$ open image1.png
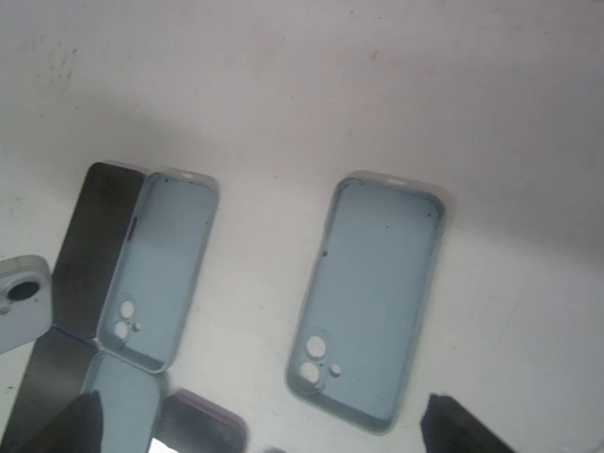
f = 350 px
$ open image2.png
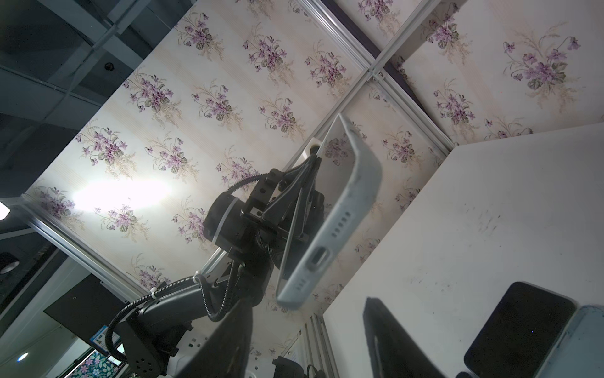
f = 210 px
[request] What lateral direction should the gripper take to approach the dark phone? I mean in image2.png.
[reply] right
